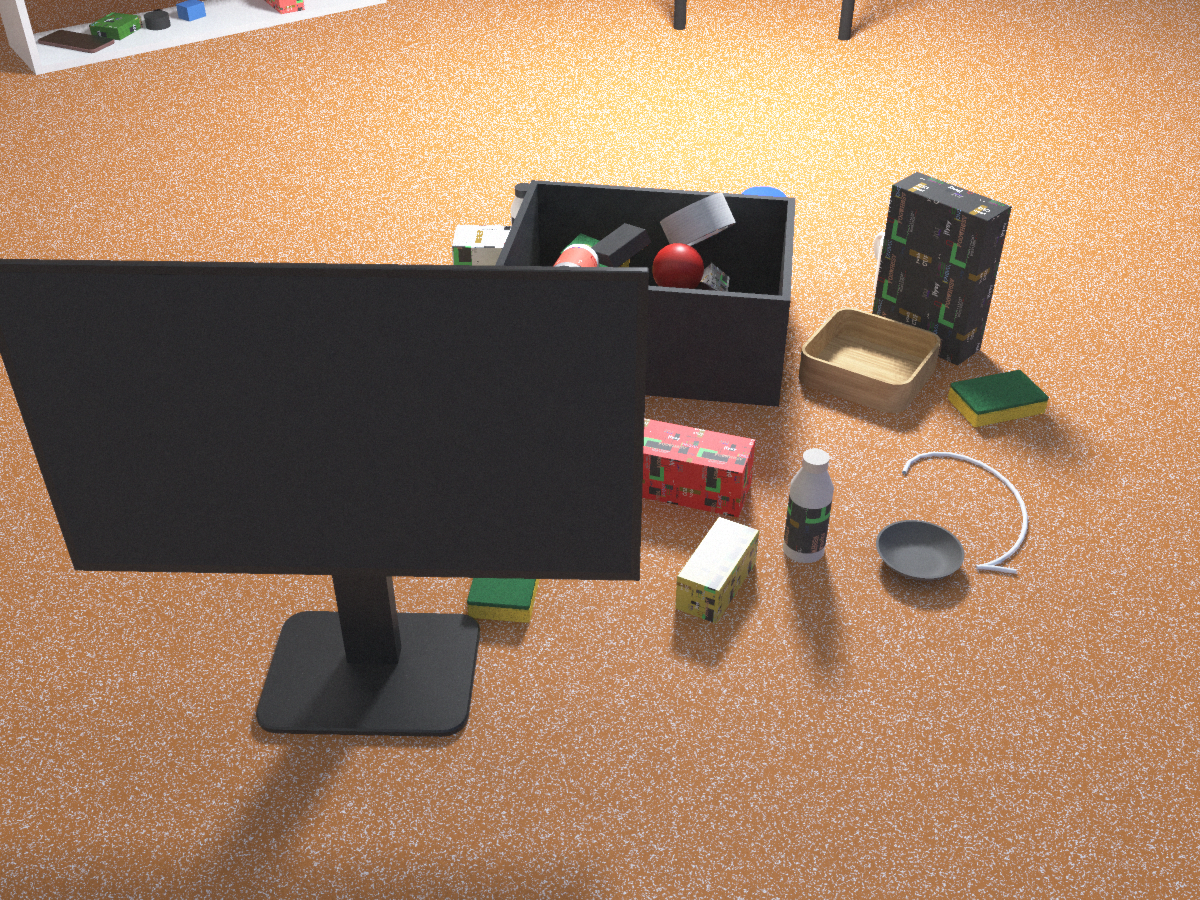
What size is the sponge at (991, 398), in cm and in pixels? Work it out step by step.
True span ~ 12.1 cm
Endpoints: (955, 406), (1040, 389)
Apparent span = sqrt((1040 - 955)**2 + (406 - 389)**2) = 87 px
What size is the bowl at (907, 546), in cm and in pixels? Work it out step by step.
True span ~ 10.1 cm
Endpoints: (877, 536), (961, 564)
Apparent span = sqrt((961 - 877)**2 + (564 - 536)**2) = 89 px
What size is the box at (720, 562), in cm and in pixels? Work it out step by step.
True span ~ 12.3 cm
Endpoints: (689, 612), (744, 526)
Apparent span = sqrt((744 - 689)**2 + (612 - 526)**2) = 102 px
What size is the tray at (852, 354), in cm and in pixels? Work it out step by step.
True span ~ 18.0 cm
Endpoints: (806, 341), (929, 378)
Apparent span = sqrt((929 - 806)**2 + (378 - 341)**2) = 128 px
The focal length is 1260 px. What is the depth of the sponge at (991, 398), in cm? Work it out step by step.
Depth = focal length * true span / apparent span = 1260 * 12.1 / 87 = 175.2 cm
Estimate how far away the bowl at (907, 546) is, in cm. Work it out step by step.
Depth = focal length * true span / apparent span = 1260 * 10.1 / 89 = 143.0 cm
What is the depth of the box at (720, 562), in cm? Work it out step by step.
Depth = focal length * true span / apparent span = 1260 * 12.3 / 102 = 151.9 cm
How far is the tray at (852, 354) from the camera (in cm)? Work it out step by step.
Depth = focal length * true span / apparent span = 1260 * 18.0 / 128 = 177.2 cm
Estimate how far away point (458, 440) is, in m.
1.155
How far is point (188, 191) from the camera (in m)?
2.269
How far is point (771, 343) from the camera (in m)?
1.688
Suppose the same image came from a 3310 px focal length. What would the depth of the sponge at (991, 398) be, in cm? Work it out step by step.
Depth = focal length * true span / apparent span = 3310 * 12.1 / 87 = 460.4 cm
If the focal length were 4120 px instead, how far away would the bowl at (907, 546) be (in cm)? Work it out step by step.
Depth = focal length * true span / apparent span = 4120 * 10.1 / 89 = 467.6 cm
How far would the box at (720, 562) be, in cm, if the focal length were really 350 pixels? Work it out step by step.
Depth = focal length * true span / apparent span = 350 * 12.3 / 102 = 42.2 cm
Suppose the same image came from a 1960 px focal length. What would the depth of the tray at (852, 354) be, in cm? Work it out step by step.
Depth = focal length * true span / apparent span = 1960 * 18.0 / 128 = 275.6 cm
